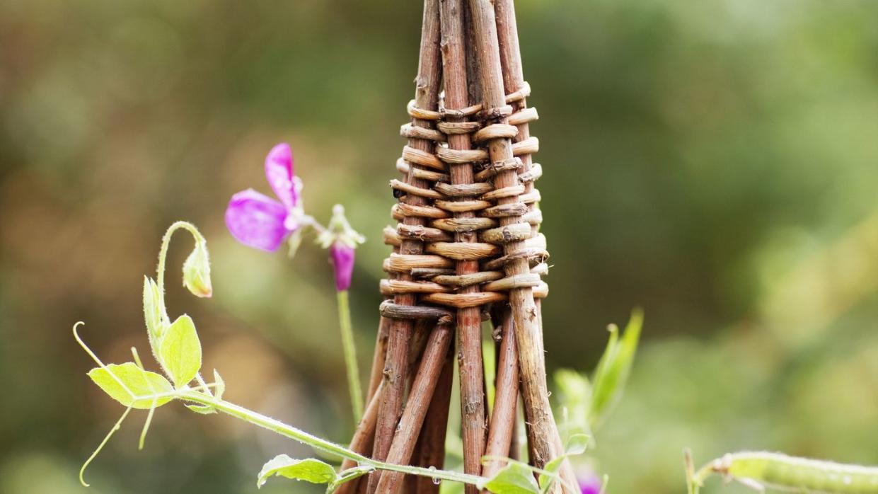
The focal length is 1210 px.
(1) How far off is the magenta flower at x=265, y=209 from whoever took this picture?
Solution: around 37.6 cm
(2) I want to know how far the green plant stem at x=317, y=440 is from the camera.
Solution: around 31.2 cm
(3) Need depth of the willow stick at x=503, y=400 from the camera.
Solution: around 32.3 cm
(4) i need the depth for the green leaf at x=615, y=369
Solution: around 41.5 cm
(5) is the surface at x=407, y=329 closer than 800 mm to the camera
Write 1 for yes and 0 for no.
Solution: 1
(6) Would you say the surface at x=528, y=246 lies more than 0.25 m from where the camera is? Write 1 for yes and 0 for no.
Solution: 1
